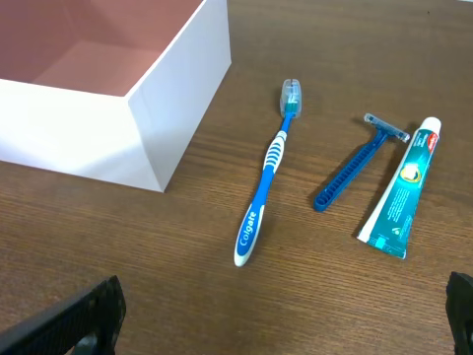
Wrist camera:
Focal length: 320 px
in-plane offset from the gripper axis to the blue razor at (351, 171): 2.4 in right and 1.4 in down
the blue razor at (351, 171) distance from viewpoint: 10.6 in
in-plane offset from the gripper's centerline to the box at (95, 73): 8.0 in left and 1.1 in up
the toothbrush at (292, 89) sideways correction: 0.5 in right
